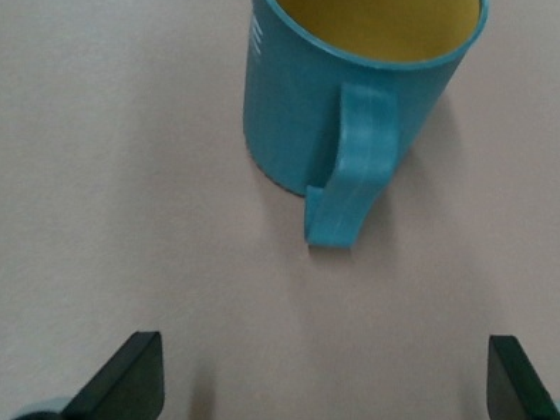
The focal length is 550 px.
Suppose a toy car drives from the cup straight to the photo's left side. Does it have to cross the middle of the photo? yes
To centre the cup in view, should the wrist camera pan left or right? right
